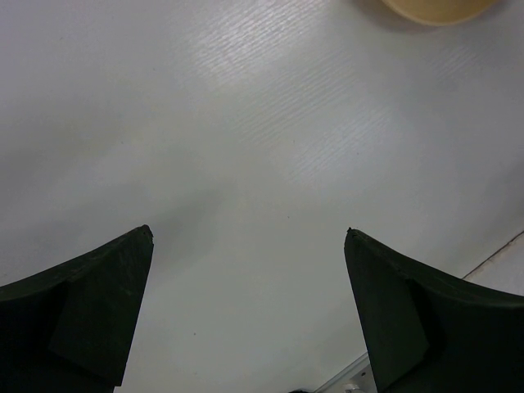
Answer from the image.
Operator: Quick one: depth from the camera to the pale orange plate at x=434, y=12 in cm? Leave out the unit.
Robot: 28.6
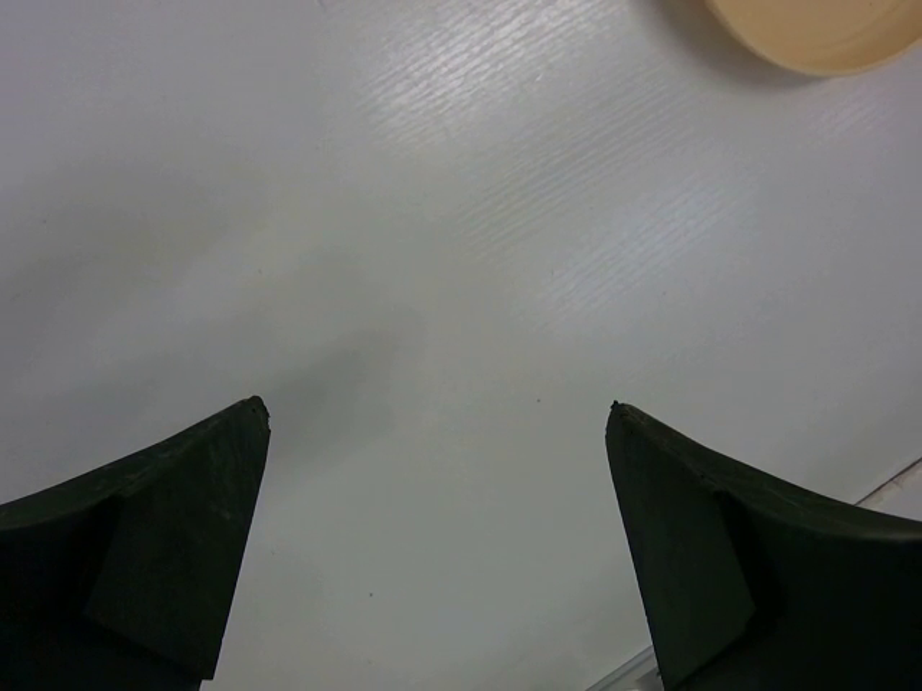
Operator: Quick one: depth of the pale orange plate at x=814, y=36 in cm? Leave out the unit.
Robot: 28.5
